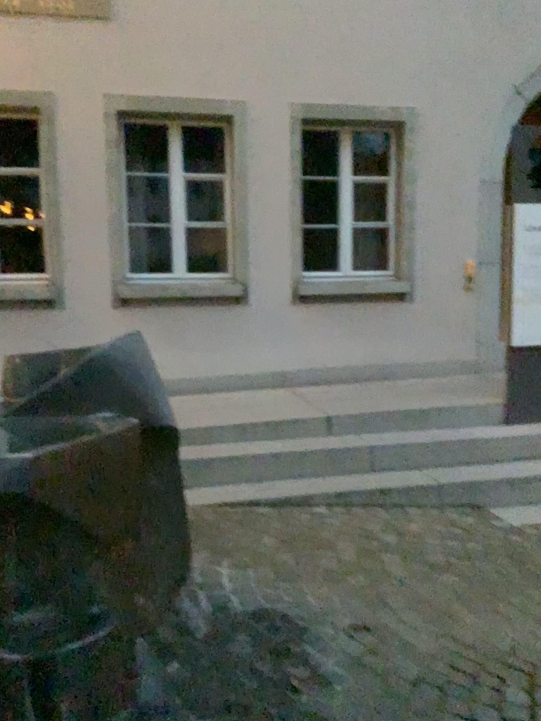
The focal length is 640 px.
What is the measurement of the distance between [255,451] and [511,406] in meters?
1.86

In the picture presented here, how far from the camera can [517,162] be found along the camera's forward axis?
4347mm

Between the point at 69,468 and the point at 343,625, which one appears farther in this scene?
the point at 343,625

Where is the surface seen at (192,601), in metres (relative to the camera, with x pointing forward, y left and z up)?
(2.48, 0.30, -0.92)

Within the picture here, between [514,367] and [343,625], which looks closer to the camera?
[343,625]

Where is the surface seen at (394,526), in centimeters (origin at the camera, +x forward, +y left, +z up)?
(338, -65, -86)

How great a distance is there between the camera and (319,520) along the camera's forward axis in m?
3.38

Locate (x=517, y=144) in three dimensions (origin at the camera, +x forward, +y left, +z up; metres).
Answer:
(4.36, -1.69, 1.48)

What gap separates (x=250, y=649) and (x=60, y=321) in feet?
11.2

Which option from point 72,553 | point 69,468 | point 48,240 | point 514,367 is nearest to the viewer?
point 69,468

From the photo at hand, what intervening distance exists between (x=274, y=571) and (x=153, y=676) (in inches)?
34.5

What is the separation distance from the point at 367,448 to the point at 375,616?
170 centimetres

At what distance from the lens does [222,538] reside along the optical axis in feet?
10.1

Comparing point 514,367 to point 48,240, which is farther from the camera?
point 48,240

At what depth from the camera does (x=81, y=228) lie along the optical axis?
495 cm

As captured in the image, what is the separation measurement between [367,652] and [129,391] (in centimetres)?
122

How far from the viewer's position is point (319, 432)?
165 inches

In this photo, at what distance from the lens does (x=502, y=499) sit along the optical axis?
12.5 ft

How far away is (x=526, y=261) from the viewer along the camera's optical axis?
4.31m

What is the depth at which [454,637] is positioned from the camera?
2.41 meters

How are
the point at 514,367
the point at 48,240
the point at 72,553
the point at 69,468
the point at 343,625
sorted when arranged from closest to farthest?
the point at 69,468 < the point at 72,553 < the point at 343,625 < the point at 514,367 < the point at 48,240

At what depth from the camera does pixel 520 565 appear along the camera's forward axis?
3.07 m

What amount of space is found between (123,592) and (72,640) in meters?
0.24
